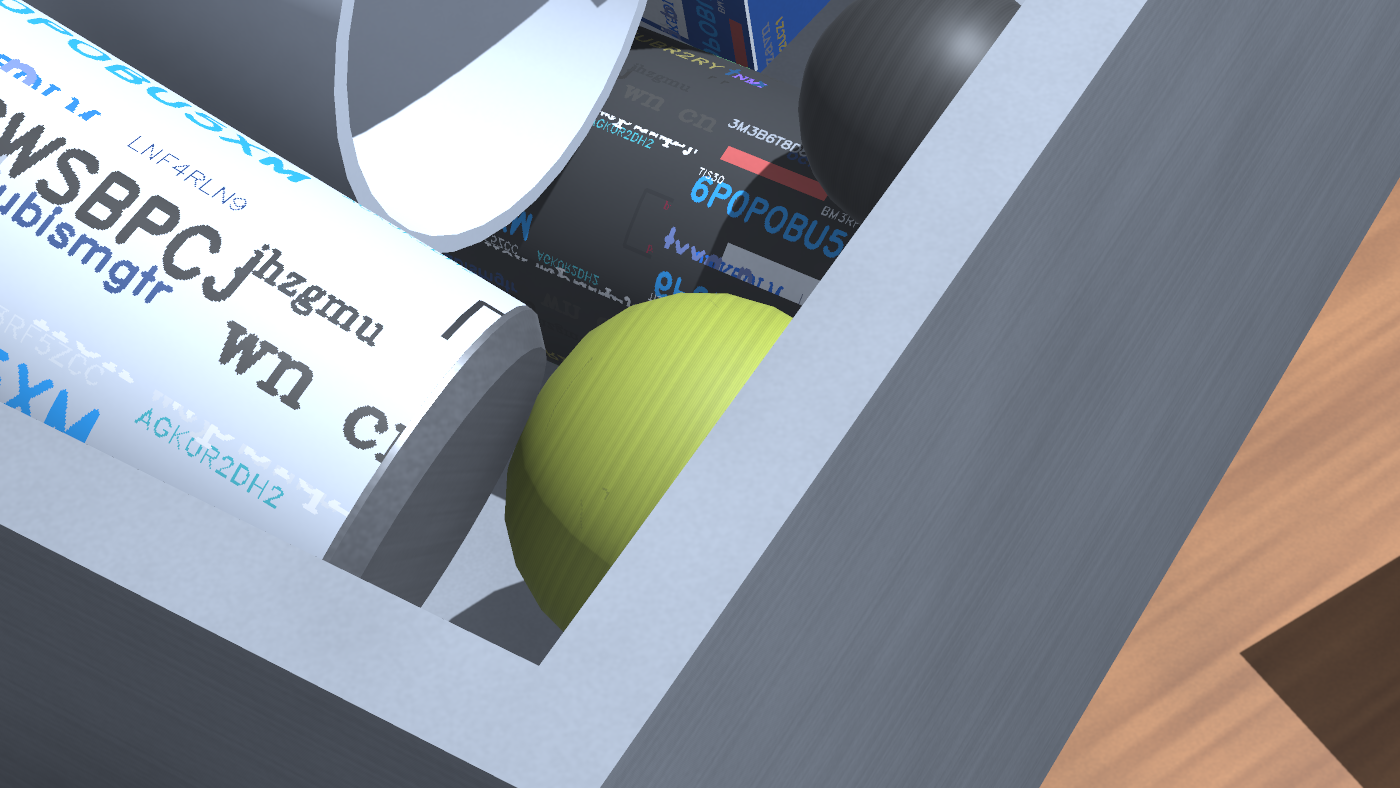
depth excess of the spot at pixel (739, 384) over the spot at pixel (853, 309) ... 4.2 inches
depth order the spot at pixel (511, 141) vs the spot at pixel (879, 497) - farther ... the spot at pixel (511, 141)
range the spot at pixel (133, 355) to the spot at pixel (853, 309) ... 4.5 inches
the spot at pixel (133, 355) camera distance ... 14.9 inches
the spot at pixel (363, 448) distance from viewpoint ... 14.8 inches
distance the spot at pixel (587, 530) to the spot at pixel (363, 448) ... 2.1 inches
